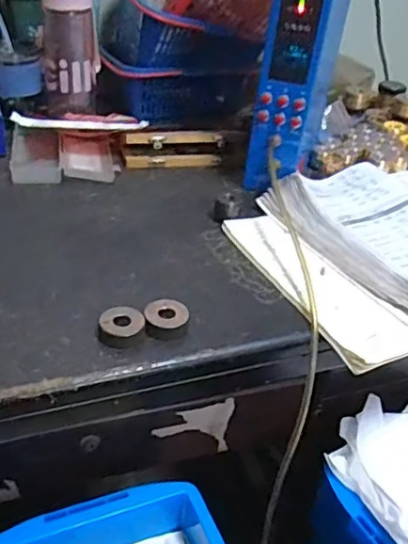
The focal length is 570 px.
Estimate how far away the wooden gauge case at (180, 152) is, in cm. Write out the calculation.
Edge pixels: (122, 151), (225, 148)
Real size ≈ 14.4 cm
Size in the image = √((225 - 122)² + (151 - 148)²) = 103 px
Distance from the camera = focal length · real size / size in the image = 570 · 14.4 / 103 = 79.7 cm
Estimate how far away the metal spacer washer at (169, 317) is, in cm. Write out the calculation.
Edge pixels: (144, 318), (190, 318)
Real size ≈ 4.2 cm
Size in the image = 190 - 144 = 46 px
Distance from the camera = focal length · real size / size in the image = 570 · 4.2 / 46 = 52.0 cm
